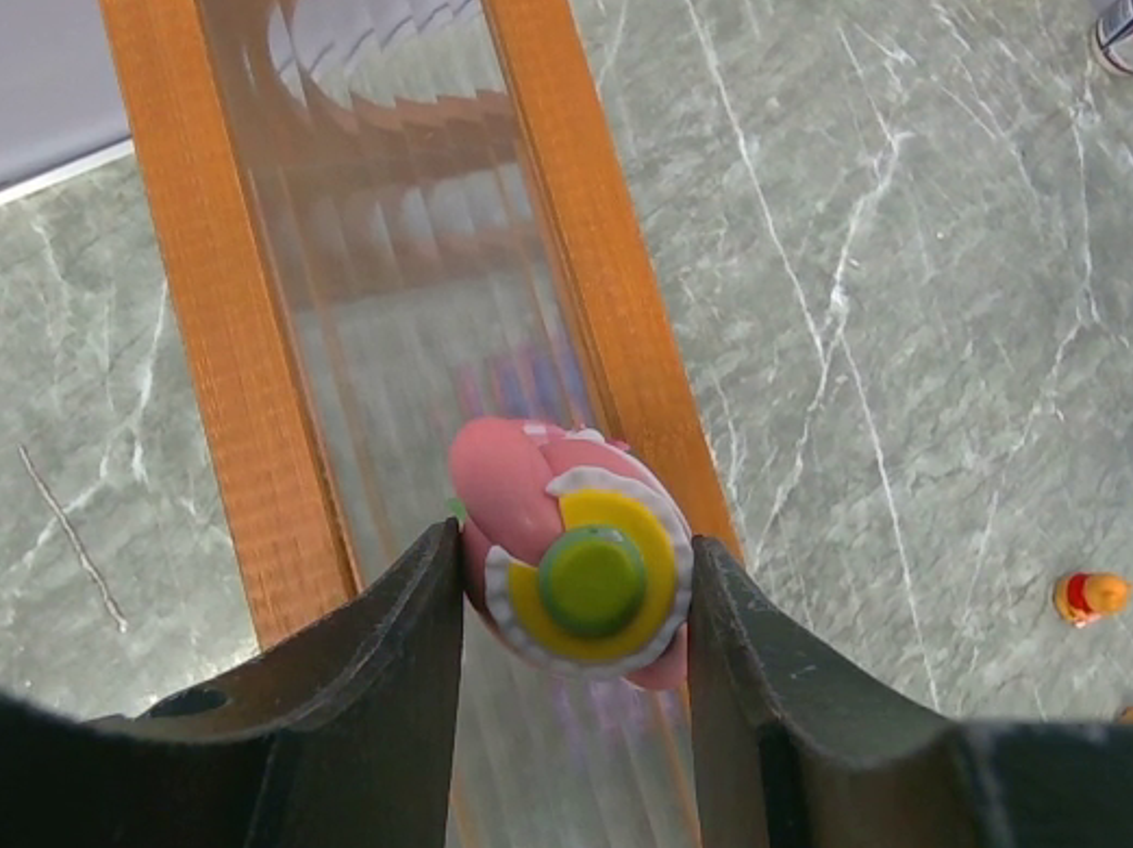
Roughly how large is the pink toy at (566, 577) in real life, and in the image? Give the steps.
Actual span: about 3.9 cm
Endpoints: (561, 674), (576, 430)
Apparent span = sqrt((576 - 561)^2 + (674 - 430)^2) = 244 px
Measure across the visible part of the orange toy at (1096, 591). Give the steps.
Actual span: about 4.5 cm
Endpoints: (1057, 608), (1123, 580)
Apparent span = sqrt((1123 - 1057)^2 + (608 - 580)^2) = 72 px
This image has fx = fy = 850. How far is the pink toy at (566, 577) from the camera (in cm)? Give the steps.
Depth = focal length * actual span / apparent span = 850 * 3.9 / 244 = 13.6 cm
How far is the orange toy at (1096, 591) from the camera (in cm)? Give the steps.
Depth = focal length * actual span / apparent span = 850 * 4.5 / 72 = 53.1 cm
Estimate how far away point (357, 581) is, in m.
0.175
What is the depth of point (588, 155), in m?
0.208
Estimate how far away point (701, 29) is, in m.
0.578
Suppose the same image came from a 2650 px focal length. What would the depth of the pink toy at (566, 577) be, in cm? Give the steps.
Depth = focal length * actual span / apparent span = 2650 * 3.9 / 244 = 42.4 cm
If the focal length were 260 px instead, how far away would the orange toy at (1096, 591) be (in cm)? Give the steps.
Depth = focal length * actual span / apparent span = 260 * 4.5 / 72 = 16.2 cm
